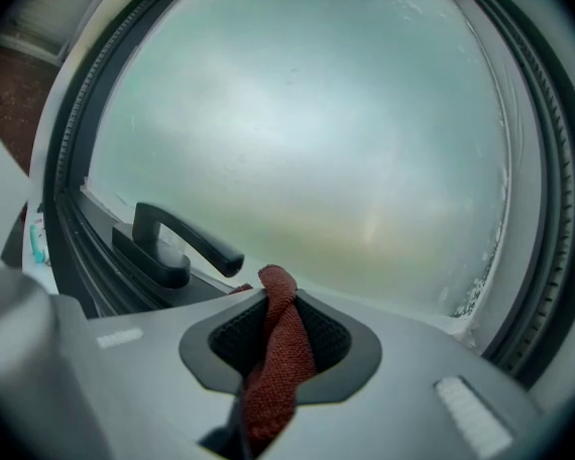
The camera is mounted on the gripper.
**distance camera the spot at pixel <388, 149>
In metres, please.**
0.101 metres

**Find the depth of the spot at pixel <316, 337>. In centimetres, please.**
7.9 centimetres

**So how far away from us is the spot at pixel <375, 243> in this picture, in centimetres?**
11.5 centimetres

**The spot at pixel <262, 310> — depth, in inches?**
3.6 inches

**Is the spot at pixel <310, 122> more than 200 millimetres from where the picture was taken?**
No

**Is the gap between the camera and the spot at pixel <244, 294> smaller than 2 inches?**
No

